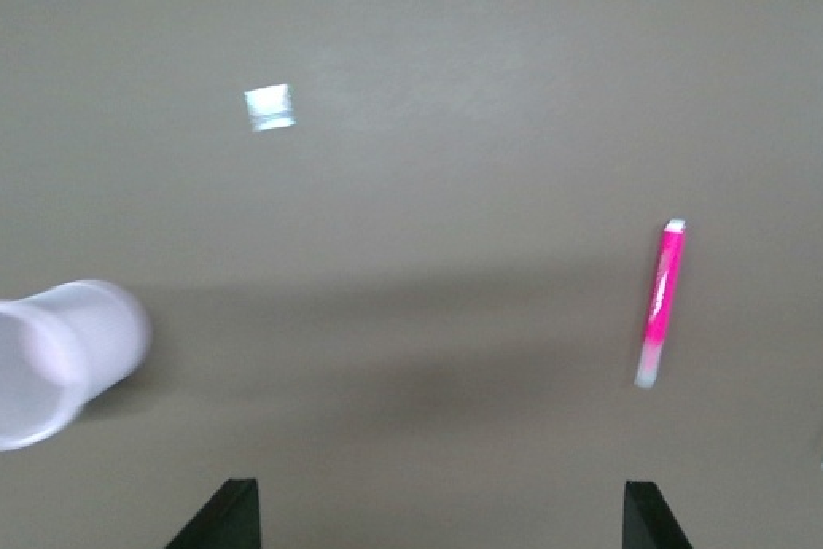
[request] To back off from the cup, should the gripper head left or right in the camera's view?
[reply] Right
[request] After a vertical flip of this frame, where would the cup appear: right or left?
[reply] Left
